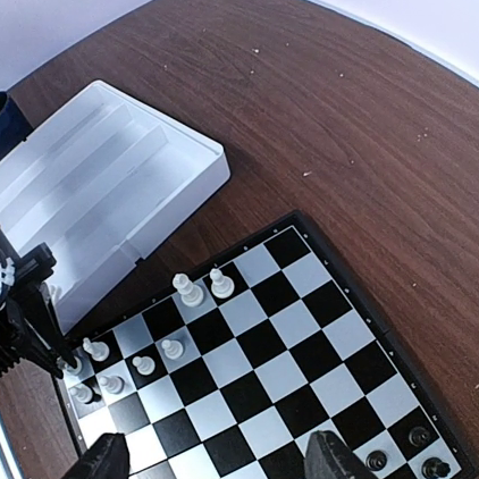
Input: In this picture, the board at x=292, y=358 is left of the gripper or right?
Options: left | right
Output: right
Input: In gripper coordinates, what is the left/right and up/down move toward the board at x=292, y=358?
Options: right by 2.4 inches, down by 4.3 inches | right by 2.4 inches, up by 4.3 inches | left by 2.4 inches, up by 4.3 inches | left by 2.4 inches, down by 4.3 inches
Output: right by 2.4 inches, down by 4.3 inches
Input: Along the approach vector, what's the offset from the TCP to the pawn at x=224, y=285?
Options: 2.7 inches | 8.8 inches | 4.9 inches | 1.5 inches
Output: 8.8 inches
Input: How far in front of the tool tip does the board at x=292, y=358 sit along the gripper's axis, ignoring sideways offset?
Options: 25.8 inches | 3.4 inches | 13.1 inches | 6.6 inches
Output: 6.6 inches
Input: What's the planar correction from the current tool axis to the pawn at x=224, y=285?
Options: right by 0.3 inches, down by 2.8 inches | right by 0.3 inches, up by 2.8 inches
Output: right by 0.3 inches, down by 2.8 inches
